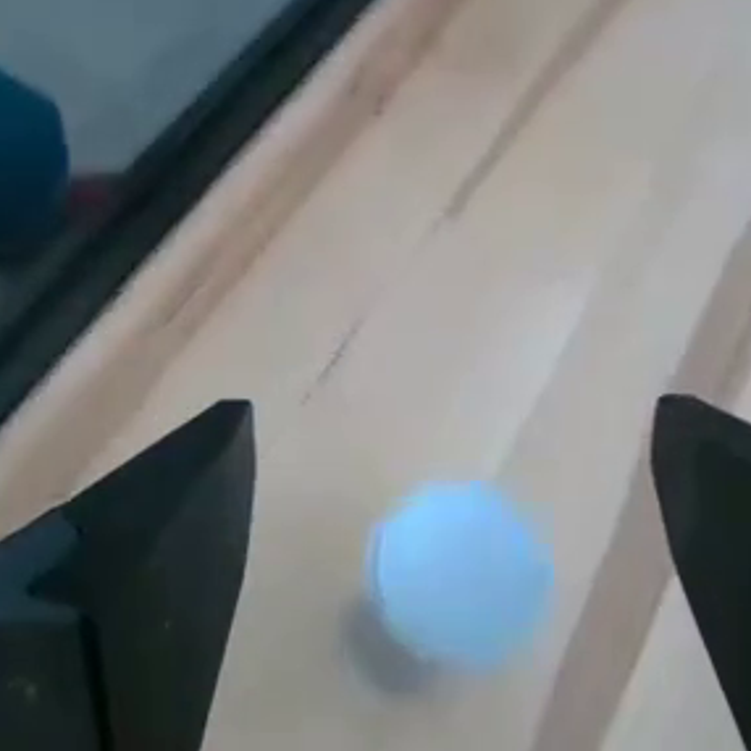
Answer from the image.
Quick check: width of the round white cap seen at [460, 579]?
1. 2.1 inches 2. 1.0 inches 3. 8.9 inches 4. 4.3 inches
2
